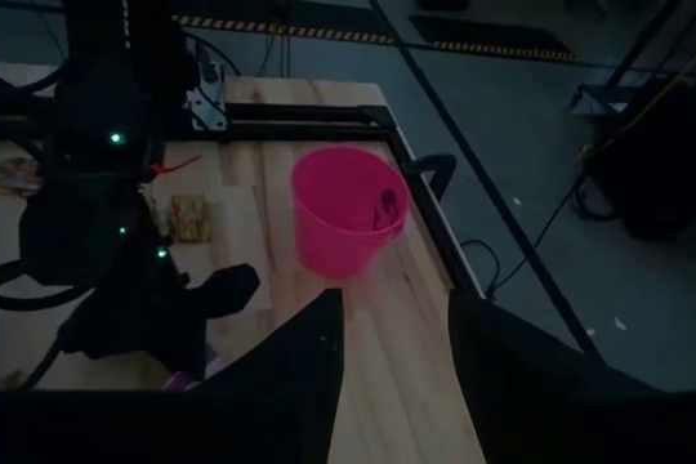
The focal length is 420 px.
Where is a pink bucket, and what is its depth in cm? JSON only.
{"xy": [349, 191], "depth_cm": 57.7}
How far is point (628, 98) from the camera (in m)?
2.909
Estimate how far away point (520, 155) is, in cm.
241.3
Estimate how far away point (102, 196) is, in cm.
28.1
